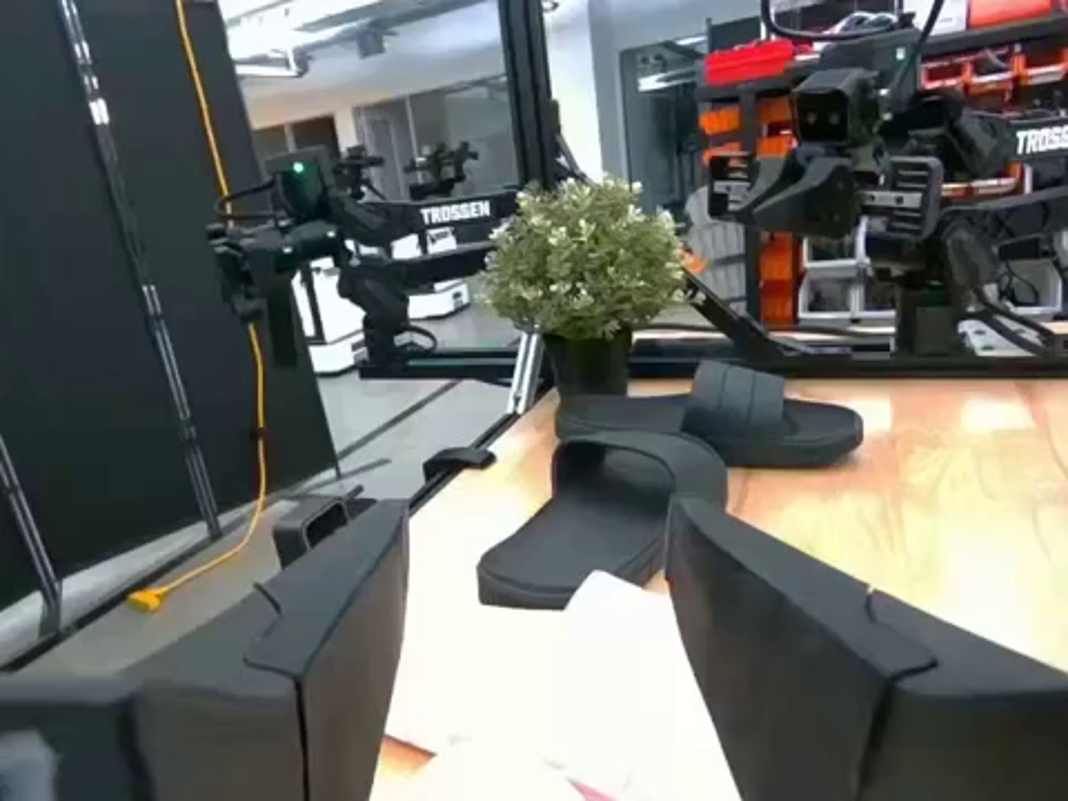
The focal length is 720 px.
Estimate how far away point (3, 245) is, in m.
2.04
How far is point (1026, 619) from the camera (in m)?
0.34
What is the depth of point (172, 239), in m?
2.46
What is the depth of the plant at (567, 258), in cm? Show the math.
Physical span ≈ 16.5 cm
Edge pixels: (490, 258), (679, 258)
Span in pixels = 679 - 490 = 189 px
Distance = focal length × physical span / span in pixels = 720 × 16.5 / 189 = 62.9 cm
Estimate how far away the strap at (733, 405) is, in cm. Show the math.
Physical span ≈ 6.5 cm
Edge pixels: (693, 395), (782, 417)
Span in pixels = √((782 - 693)² + (417 - 395)²) = 92 px
Distance = focal length × physical span / span in pixels = 720 × 6.5 / 92 = 50.9 cm
